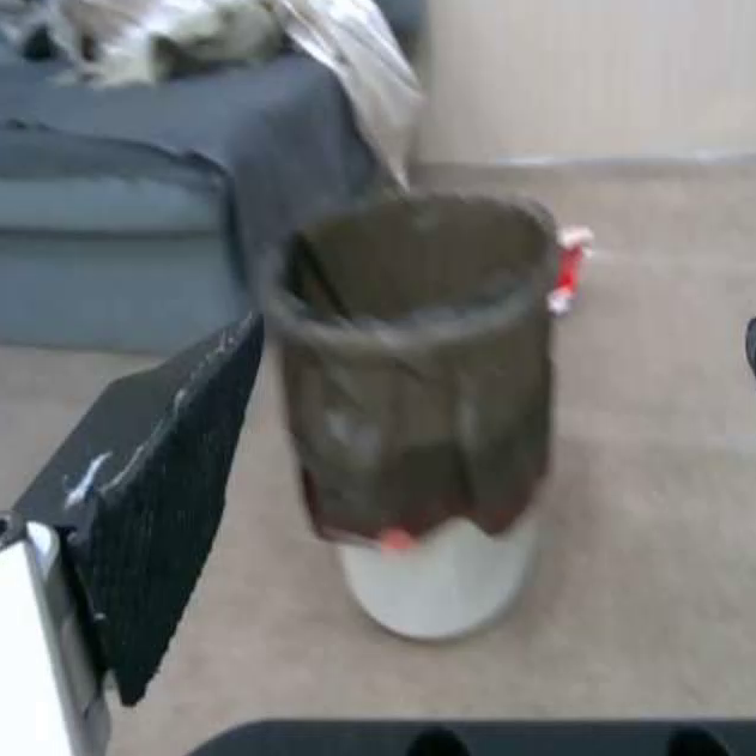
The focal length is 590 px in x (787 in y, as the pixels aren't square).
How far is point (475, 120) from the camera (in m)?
1.438
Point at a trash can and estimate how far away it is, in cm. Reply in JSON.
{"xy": [392, 374], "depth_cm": 38.5}
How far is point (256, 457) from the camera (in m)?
0.734
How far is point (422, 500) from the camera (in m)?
0.420
